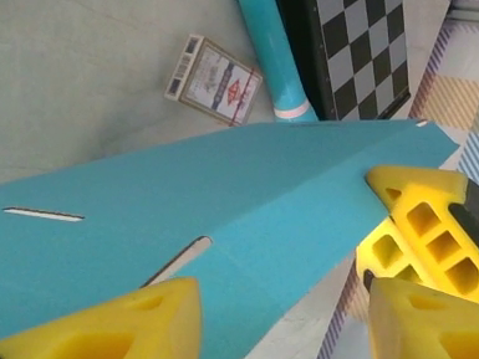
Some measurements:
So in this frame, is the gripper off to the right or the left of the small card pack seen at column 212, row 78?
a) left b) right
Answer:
b
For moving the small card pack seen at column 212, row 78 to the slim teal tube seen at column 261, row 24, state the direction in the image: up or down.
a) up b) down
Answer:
a
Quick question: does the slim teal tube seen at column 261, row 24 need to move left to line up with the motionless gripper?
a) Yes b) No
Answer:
b
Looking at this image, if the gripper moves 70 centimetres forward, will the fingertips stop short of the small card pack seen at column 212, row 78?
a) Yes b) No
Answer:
b
